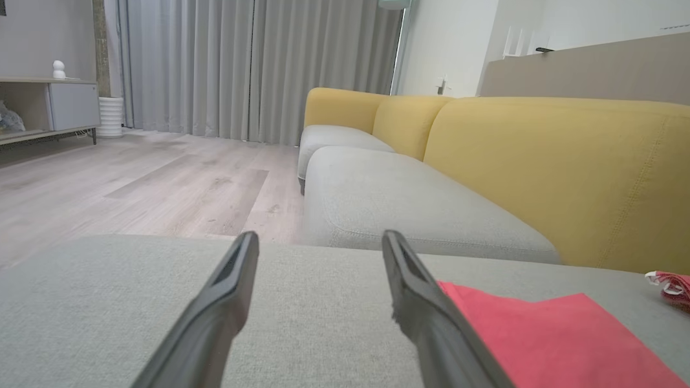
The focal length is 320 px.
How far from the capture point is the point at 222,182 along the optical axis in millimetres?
1939

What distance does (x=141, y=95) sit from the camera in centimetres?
332.6

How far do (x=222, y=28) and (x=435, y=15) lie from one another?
2.12m

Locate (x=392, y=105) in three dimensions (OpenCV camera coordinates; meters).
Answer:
(0.338, -0.633, 2.351)

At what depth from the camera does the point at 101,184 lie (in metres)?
1.60

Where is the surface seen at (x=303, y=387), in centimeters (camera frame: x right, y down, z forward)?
(-3.0, 14.2, 21.9)

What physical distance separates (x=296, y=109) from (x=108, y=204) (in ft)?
8.23

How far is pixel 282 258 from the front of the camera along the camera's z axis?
0.41 meters

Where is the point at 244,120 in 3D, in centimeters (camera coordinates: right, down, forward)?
(-114.4, -83.3, 354.7)

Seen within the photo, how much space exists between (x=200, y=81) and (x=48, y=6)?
139.1 centimetres

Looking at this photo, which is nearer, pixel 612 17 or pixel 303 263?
pixel 303 263

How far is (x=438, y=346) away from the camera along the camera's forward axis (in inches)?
2.63

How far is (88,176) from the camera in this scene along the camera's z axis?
1.67 m

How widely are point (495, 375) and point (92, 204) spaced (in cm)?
175.0

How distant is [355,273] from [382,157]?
3.310 feet

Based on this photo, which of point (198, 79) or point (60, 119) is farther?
point (198, 79)

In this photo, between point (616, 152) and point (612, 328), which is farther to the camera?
point (616, 152)

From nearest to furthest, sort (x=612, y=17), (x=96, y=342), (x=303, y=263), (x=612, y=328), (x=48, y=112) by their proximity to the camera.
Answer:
(x=96, y=342)
(x=612, y=328)
(x=303, y=263)
(x=612, y=17)
(x=48, y=112)

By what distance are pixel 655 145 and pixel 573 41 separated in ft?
3.96

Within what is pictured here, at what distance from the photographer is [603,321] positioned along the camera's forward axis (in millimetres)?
281

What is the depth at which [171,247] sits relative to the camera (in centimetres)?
40.0

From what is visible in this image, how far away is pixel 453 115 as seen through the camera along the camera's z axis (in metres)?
1.48

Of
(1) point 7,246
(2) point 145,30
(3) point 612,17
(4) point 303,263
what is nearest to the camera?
(4) point 303,263
